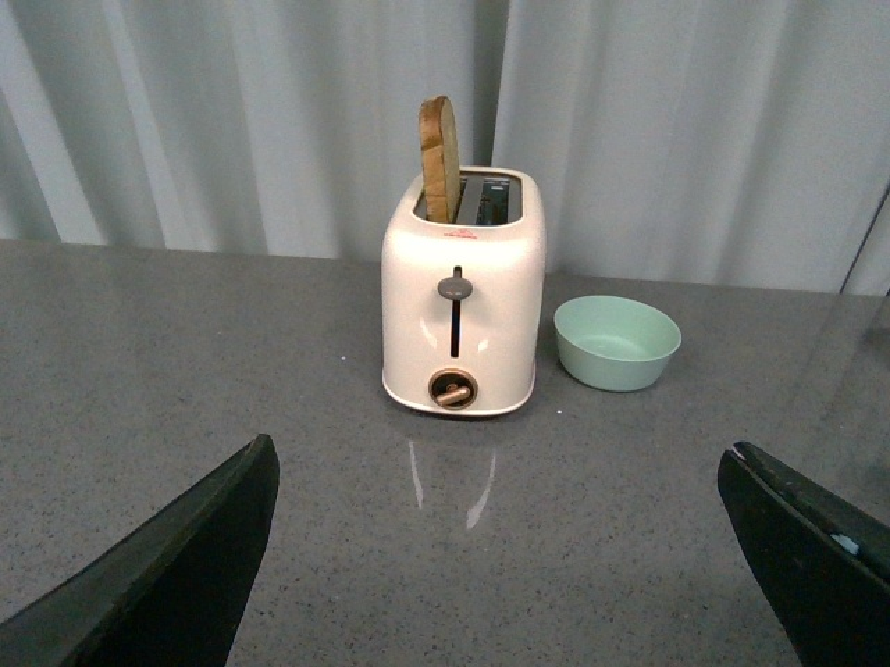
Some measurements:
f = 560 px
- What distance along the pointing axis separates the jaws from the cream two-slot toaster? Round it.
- Around 0.28 meters.
